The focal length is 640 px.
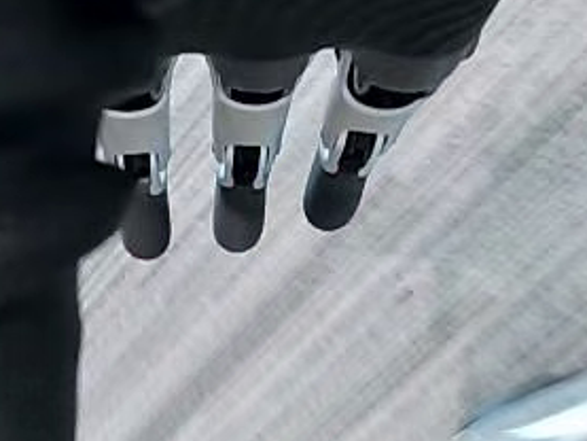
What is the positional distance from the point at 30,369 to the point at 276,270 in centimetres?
57.9

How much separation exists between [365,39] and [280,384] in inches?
22.27

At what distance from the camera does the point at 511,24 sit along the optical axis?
58.3 cm

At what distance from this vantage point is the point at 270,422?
0.62m

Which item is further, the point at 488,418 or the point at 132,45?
the point at 488,418

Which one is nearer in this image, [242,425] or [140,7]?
[140,7]

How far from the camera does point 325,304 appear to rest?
0.61 meters

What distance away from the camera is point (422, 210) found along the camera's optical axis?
0.59 metres

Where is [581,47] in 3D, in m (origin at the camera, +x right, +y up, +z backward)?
(0.223, 0.133, -0.564)

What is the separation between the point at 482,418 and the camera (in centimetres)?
54.7

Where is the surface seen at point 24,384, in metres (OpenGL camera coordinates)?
(-0.026, -0.016, -0.057)

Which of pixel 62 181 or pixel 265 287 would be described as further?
pixel 265 287

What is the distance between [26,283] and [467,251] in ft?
1.79

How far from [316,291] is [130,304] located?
220 millimetres

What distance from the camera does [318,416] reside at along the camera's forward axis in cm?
60.3

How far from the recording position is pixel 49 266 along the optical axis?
2.12 inches

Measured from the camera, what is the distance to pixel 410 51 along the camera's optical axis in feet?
0.30

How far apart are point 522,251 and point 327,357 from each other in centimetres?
18.9

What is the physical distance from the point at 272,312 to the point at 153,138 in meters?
0.51

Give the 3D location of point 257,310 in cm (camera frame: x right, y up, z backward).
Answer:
(-3.6, -9.1, -63.8)

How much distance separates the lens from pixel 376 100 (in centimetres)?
12.7
